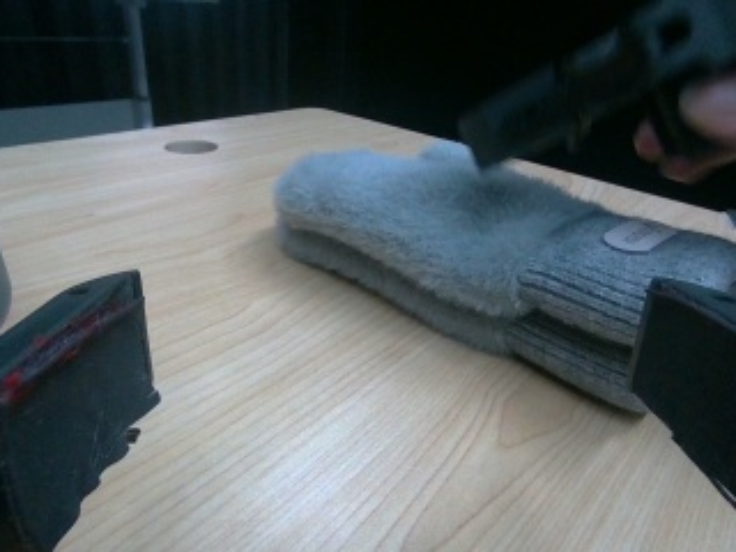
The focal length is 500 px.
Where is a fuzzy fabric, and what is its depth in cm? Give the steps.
Position in the image: (472, 244)
Edge pixels: (477, 347), (537, 182)
Apparent span = √((537 - 477)² + (347 - 182)²) = 176 px
Actual span ≈ 8.0 cm
Distance = focal length · actual span / apparent span = 500 · 8.0 / 176 = 22.7 cm
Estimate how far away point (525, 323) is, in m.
0.208
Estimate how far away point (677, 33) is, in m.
0.147
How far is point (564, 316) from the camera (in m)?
0.188
